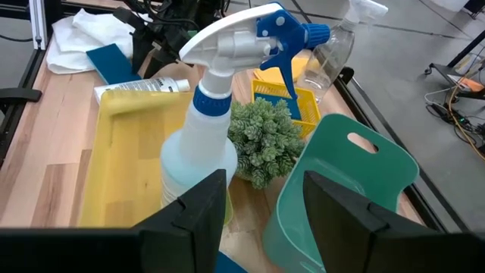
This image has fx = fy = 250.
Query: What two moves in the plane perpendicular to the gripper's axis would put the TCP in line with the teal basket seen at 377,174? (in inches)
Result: right: 10 inches, down: 7 inches
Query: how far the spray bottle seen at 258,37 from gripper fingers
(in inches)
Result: about 4 inches
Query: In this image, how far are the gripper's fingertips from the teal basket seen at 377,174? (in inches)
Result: about 17 inches
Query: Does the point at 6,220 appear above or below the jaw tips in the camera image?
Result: below
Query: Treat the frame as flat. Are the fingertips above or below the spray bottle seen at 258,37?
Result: below
